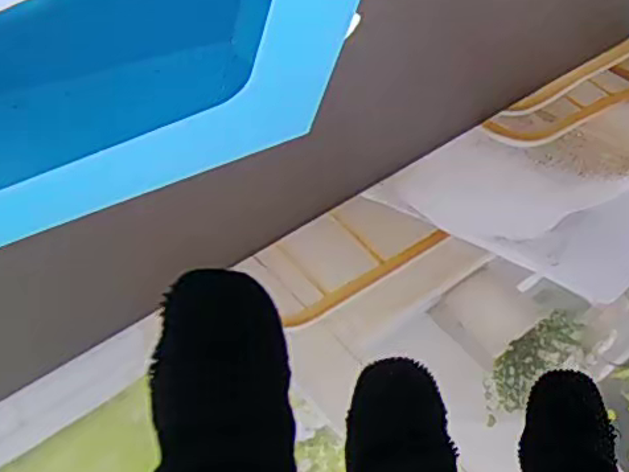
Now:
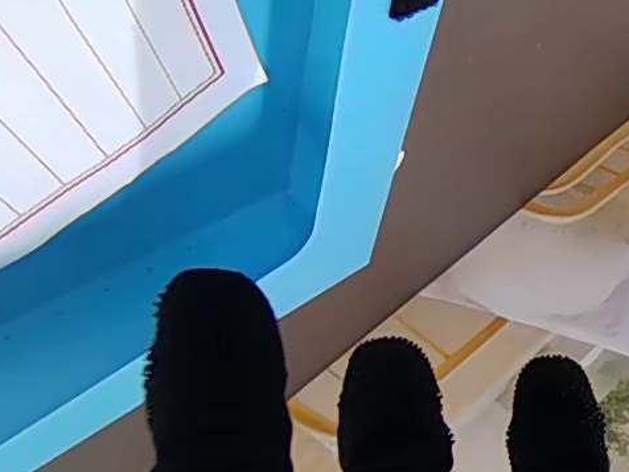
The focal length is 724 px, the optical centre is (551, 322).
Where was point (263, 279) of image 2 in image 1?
[190, 121]
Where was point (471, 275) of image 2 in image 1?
[417, 184]
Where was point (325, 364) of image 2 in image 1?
[254, 252]
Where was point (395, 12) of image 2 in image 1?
out of view
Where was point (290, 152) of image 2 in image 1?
out of view
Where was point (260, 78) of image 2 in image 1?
out of view
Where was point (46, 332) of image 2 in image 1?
out of view
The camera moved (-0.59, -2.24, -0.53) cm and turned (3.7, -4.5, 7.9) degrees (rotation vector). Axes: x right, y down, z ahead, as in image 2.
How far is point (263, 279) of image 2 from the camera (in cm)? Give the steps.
Same point in image 1: (190, 121)
Lens distortion: small
Without the rotation = (190, 121) rotated by (-3.7, 4.5, -7.9) degrees = (243, 222)
Shift in y = 222 − 279 = -57 px
Pixels from centre = 222 − 322 = -100 px
Depth = (focal length × move down − pixels from centre × move ahead) ÷ shift = (724 × (-2.24) − (-100) × (-0.53)) ÷ (-57) = (-1621.76 − 53) ÷ (-57) = -1674.76 ÷ (-57) = 29.4 cm
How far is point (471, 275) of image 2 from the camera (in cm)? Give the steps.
Same point in image 1: (417, 184)
Lens distortion: small
Without the rotation = (417, 184) rotated by (-3.7, 4.5, -7.9) degrees = (462, 249)
Shift in y = 249 − 275 = -26 px
Pixels from centre = 249 − 322 = -73 px
Depth = (focal length × move down − pixels from centre × move ahead) ÷ shift = (724 × (-2.24) − (-73) × (-0.53)) ÷ (-26) = (-1621.76 − 38.69) ÷ (-26) = -1660.45 ÷ (-26) = 63.9 cm
